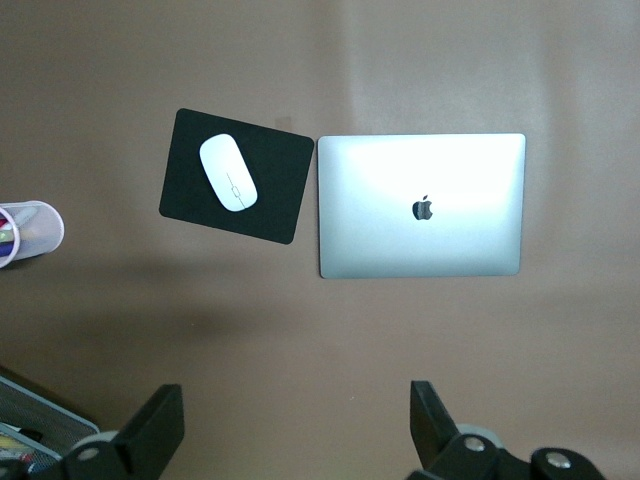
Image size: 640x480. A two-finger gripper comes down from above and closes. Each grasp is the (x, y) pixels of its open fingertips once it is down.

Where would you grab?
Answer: [[206, 183], [253, 162]]

